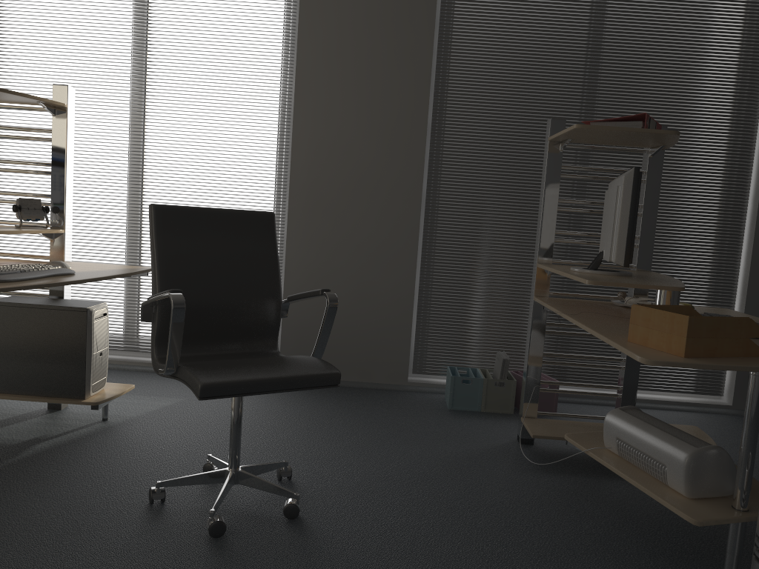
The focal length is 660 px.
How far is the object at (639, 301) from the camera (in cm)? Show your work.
Opposite edges: (625, 303), (654, 300)
Actual size ≈ 13.6 cm
Size in pixels = √((654 − 625)² + (303 − 300)²) = 29 px
Distance from the camera = focal length × actual size / size in pixels = 660 × 13.6 / 29 = 309.5 cm
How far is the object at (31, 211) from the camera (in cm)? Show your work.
Opposite edges: (12, 209), (50, 209)
Actual size ≈ 17.5 cm
Size in pixels = 50 − 12 = 38 px
Distance from the camera = focal length × actual size / size in pixels = 660 × 17.5 / 38 = 303.9 cm
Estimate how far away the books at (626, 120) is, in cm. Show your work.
Opposite edges: (582, 121), (661, 126)
Actual size ≈ 34.3 cm
Size in pixels = √((661 − 582)² + (126 − 121)²) = 79 px
Distance from the camera = focal length × actual size / size in pixels = 660 × 34.3 / 79 = 286.6 cm
